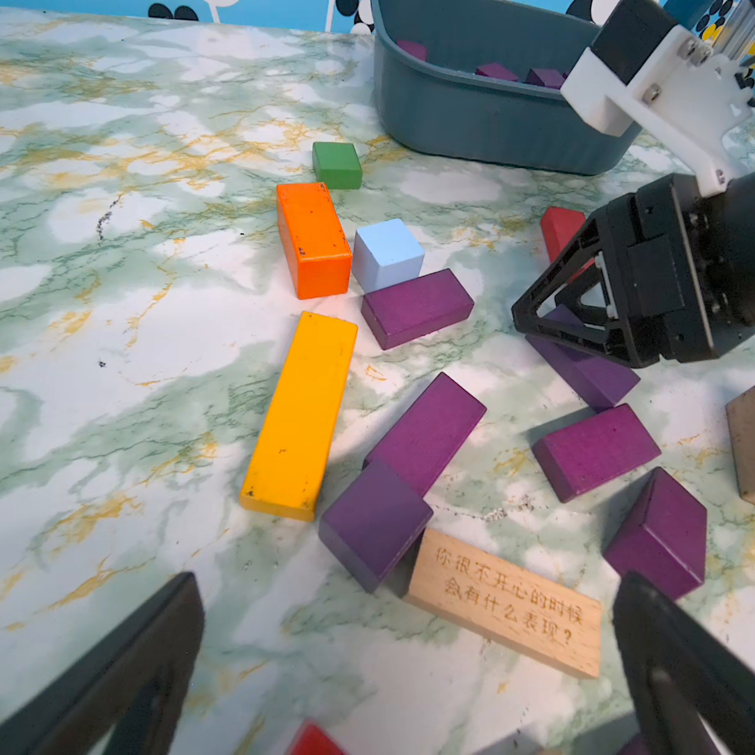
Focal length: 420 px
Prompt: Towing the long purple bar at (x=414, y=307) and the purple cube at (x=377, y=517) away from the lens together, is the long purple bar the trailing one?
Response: No

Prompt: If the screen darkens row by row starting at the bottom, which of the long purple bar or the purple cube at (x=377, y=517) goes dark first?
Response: The purple cube

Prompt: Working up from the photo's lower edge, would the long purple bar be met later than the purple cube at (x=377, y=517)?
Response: Yes

